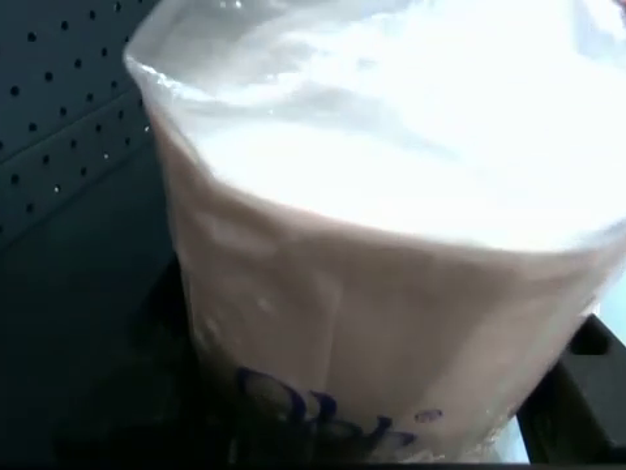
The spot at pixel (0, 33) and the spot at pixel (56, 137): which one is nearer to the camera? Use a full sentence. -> Of the spot at pixel (0, 33) and the spot at pixel (56, 137), nearest the camera position is the spot at pixel (0, 33).
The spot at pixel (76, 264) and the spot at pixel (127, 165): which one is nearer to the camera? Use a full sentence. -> Of the spot at pixel (76, 264) and the spot at pixel (127, 165), nearest the camera position is the spot at pixel (76, 264).
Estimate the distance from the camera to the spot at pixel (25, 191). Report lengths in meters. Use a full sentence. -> Seen from the camera, the spot at pixel (25, 191) lies at a depth of 0.290 m.
